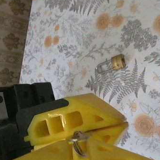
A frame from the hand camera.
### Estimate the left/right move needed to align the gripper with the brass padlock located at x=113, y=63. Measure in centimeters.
right: 8.2

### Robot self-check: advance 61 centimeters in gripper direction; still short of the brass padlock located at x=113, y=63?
no

